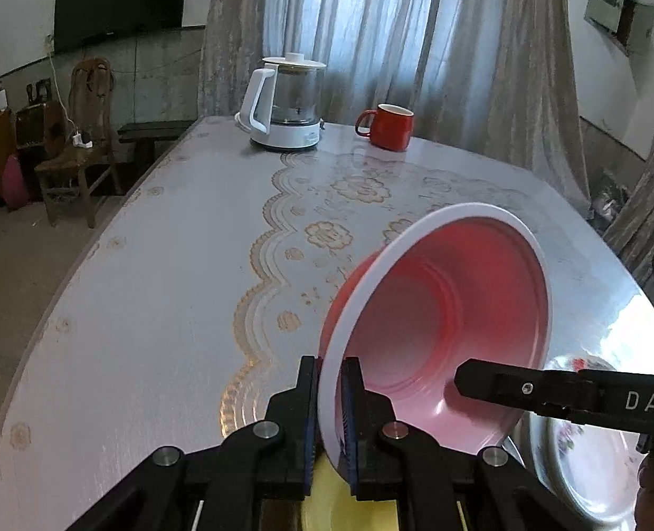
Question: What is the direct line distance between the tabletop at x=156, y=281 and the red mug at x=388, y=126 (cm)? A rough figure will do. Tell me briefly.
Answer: They're about 54 centimetres apart.

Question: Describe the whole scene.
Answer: A black gripper holds a pink bowl with a white rim above a white table decorated with gold floral patterns. A red mug and a clear appliance with a white handle stand at the far end, in front of grey curtains. A wooden chair is in the background on the left, and plates are on the right side of the table.

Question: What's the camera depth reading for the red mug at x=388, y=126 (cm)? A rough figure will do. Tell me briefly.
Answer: The camera is 63 centimetres from the red mug at x=388, y=126.

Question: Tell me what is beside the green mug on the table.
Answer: The mug is red, not green; a white-handled blender or kettle-like appliance is beside it.

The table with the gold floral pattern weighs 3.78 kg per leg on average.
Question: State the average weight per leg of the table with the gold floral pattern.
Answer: The table's average weight per leg is 3.78 kg.

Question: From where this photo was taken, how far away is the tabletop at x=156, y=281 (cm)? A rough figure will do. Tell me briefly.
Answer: Roughly 29 centimetres from the viewpoint.

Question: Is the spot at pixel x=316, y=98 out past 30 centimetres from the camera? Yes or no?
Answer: Yes.

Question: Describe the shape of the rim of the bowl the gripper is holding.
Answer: The bowl's rim is round.

